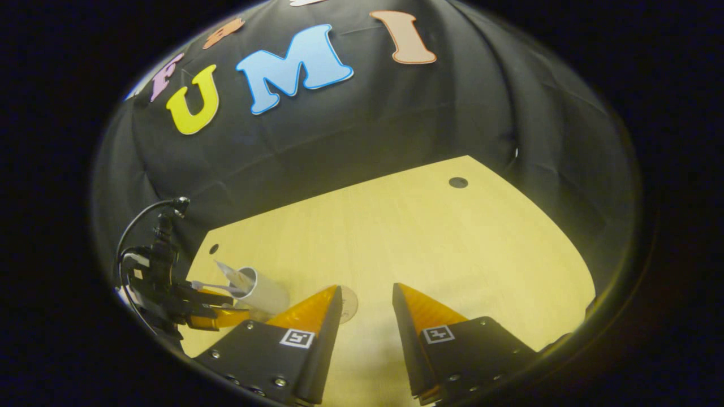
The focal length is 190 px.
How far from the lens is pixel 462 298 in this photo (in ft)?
0.717

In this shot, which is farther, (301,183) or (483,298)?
(301,183)

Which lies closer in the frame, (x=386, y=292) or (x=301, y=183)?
(x=386, y=292)

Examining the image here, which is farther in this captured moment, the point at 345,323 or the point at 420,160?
the point at 420,160

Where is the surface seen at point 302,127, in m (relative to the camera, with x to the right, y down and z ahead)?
(-0.188, -0.288, 0.493)

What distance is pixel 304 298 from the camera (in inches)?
11.52

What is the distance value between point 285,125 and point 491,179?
2.137 ft

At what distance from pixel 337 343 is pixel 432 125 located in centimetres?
69.2

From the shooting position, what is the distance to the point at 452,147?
0.566 meters

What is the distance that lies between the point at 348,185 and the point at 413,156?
0.840ft

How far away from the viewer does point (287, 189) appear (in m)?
0.628

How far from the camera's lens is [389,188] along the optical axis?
1.725 feet

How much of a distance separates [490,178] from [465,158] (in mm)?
167

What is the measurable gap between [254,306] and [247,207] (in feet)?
1.831

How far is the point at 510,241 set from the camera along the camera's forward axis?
25.8 cm

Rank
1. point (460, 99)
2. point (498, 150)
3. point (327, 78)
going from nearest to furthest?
point (327, 78), point (460, 99), point (498, 150)

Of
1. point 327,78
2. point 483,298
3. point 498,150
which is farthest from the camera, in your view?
point 498,150

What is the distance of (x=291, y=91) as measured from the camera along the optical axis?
0.413m

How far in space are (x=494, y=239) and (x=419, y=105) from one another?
484 millimetres

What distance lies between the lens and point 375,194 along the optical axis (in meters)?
0.520

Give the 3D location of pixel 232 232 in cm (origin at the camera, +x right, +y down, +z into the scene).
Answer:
(-50.1, 10.5, 55.8)

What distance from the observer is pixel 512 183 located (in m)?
0.572

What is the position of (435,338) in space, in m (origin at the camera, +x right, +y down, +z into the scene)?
(0.035, 0.071, 0.061)
